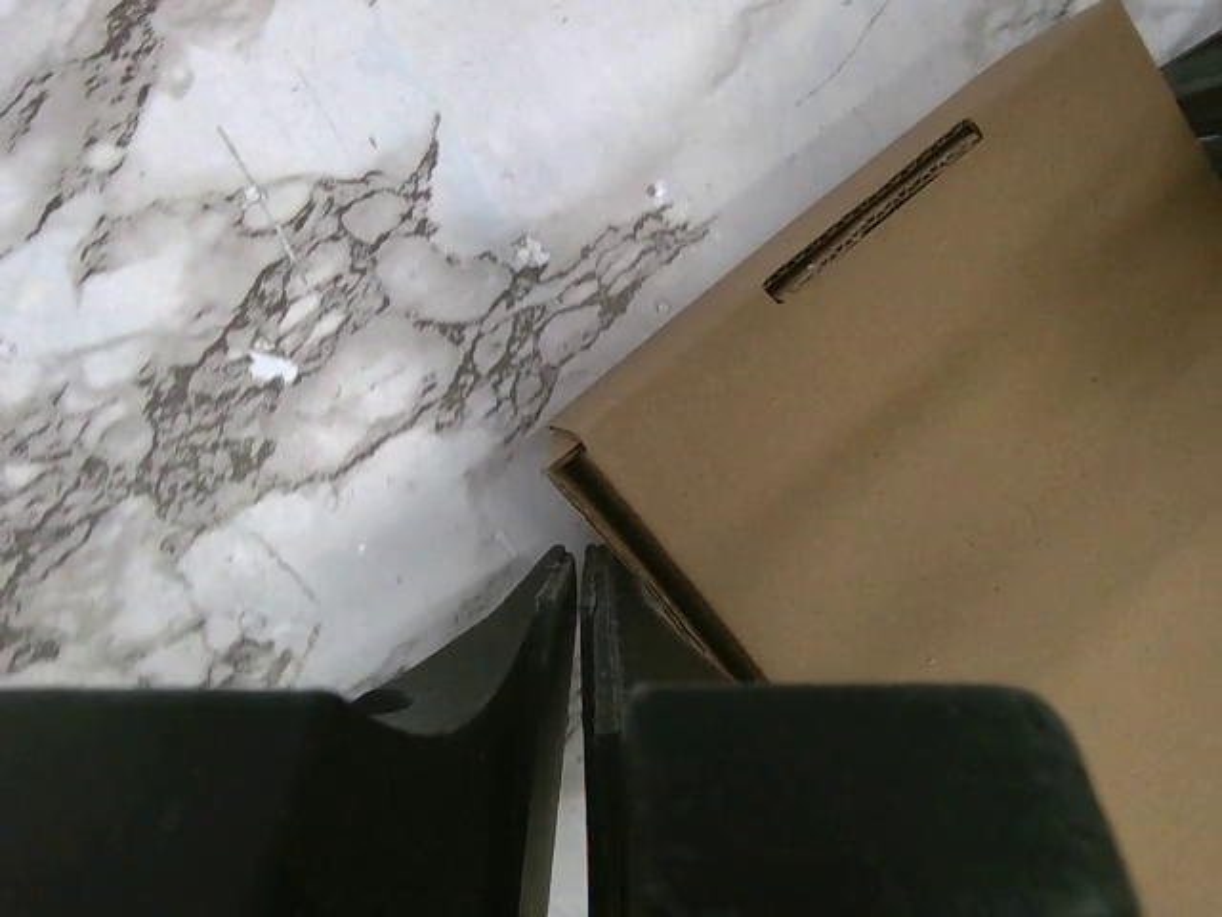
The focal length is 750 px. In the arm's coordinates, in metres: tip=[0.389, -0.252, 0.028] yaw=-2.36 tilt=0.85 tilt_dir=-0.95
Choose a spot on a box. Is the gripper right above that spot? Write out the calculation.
Box: pixel (917, 478)
Spot straight below the gripper: (574, 554)
Offset right in the image ≈ 0.057 m
Offset up in the image ≈ 0.017 m
Image right, in the arm's axes = (cos(yaw), sin(yaw)) = (cos(-2.36), sin(-2.36)) = (-0.710, -0.704)
Image up, in the arm's axes = (-sin(yaw), cos(yaw)) = (0.704, -0.710)
Move = offset right × image right + offset up × image up = 0.057 × (-0.710, -0.704) + 0.017 × (0.704, -0.710) = (-0.029, -0.052) m
New position = tip + move = (0.389, -0.252) + (-0.029, -0.052) = (0.360, -0.304) m
Distance to move = √((-0.029)² + (-0.052)²) = 0.060 m
Lined up (within 0.02 m)? 0.060 ≥ 0.02, so no
